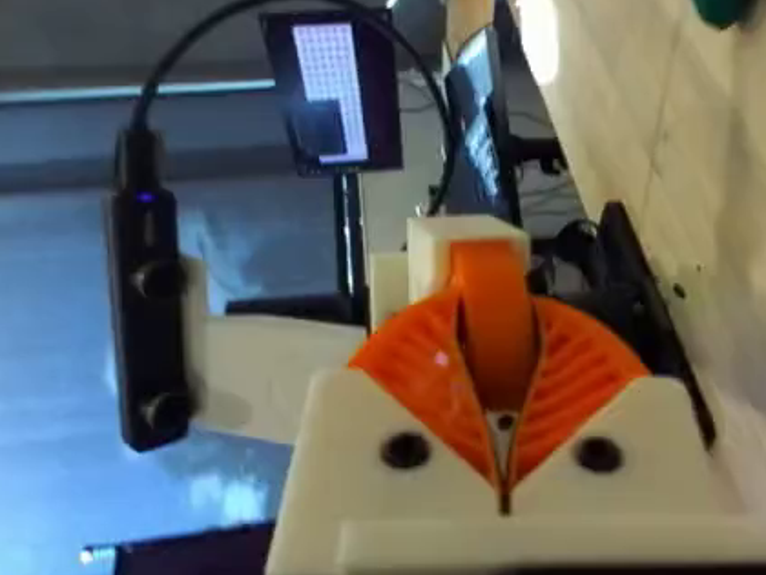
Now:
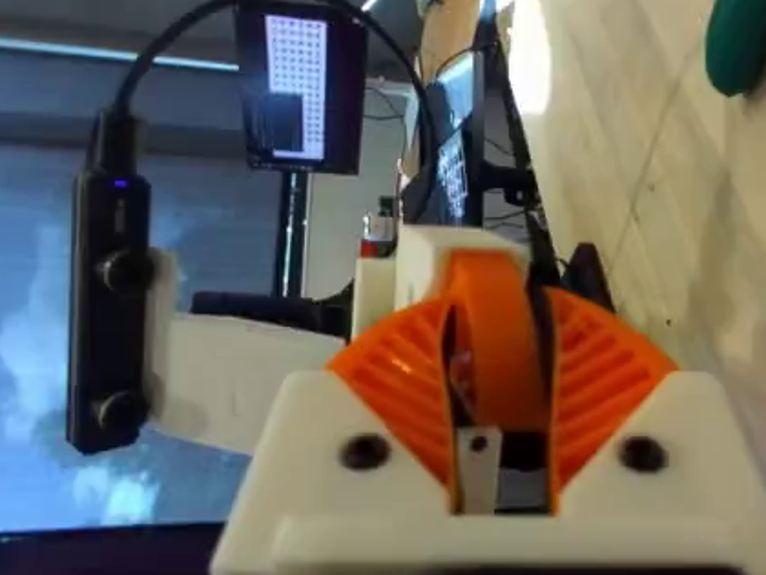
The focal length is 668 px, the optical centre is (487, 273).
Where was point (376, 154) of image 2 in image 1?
[419, 144]
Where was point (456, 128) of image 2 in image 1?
[481, 107]
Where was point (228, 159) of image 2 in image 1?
[282, 172]
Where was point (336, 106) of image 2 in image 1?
[372, 105]
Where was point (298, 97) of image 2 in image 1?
[334, 102]
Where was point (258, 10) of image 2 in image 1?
[283, 23]
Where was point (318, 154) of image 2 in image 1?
[362, 154]
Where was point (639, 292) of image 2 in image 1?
[668, 243]
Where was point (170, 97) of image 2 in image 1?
[219, 122]
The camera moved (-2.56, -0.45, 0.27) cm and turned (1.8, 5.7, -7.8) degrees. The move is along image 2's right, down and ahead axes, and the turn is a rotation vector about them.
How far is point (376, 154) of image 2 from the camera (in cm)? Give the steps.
In image 1: (419, 144)
Lens distortion: small
Without the rotation = (419, 144) rotated by (-1.8, -5.7, 7.8) degrees = (369, 151)
Parallax in x = 369 - 376 = -7 px, too small to triangulate
Depth by eye ~ 259.2 cm
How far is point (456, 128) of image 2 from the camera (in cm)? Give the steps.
In image 1: (481, 107)
Lens distortion: small
Without the rotation = (481, 107) rotated by (-1.8, -5.7, 7.8) degrees = (436, 125)
Parallax in x = 436 - 456 = -20 px
Pixels from centre = 436 - 487 = -51 px
Depth = (focal length * move right - pixels from centre * move ahead) / parallax = (668 * (-2.56) - (-51) * 0.27) / (-20) = (-1710.08 - (-13.77)) / (-20) = -1696.31 / (-20) = 84.8 cm
